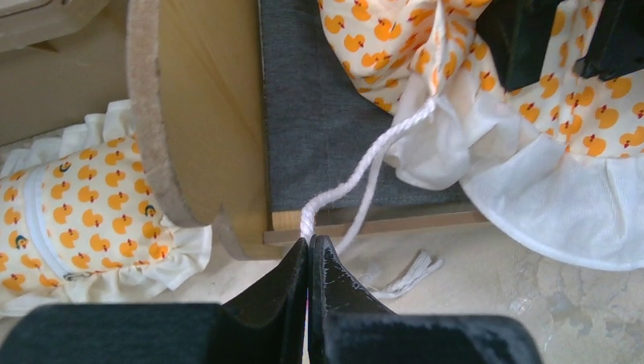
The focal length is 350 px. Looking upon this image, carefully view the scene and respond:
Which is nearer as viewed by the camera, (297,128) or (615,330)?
(297,128)

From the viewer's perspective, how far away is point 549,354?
320mm

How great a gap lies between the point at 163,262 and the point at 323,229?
0.150m

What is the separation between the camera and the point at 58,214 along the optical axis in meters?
0.296

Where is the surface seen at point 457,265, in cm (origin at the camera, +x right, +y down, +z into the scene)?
(13.7, 8.4, 34.1)

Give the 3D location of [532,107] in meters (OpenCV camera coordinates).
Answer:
(0.143, -0.051, 0.228)

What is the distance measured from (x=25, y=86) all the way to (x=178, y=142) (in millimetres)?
271

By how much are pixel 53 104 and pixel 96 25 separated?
0.394 ft

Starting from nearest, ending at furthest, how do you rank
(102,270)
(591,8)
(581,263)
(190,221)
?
1. (190,221)
2. (591,8)
3. (581,263)
4. (102,270)

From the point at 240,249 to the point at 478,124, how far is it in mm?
170

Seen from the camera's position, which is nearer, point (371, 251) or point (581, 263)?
point (581, 263)

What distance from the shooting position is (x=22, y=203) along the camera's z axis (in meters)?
0.302

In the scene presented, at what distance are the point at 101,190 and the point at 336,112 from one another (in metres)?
0.216

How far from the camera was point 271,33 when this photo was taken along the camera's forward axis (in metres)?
0.311

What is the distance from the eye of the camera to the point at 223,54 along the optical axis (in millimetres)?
190

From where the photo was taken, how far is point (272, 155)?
28.6cm

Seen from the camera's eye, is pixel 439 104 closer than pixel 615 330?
Yes

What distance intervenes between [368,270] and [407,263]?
0.039m

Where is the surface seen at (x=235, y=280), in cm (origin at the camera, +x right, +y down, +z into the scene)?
(-8.6, 9.7, 34.5)

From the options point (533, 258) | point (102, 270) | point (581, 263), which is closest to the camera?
point (581, 263)

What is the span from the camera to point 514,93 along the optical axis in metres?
0.222

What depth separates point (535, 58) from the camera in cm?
19.4

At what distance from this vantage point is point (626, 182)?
244mm
